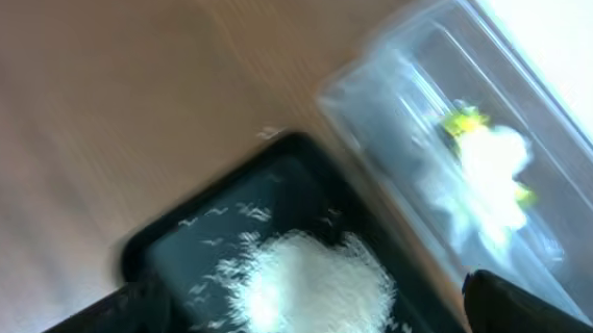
gripper advance to level with the black tray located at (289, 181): 8.4 in
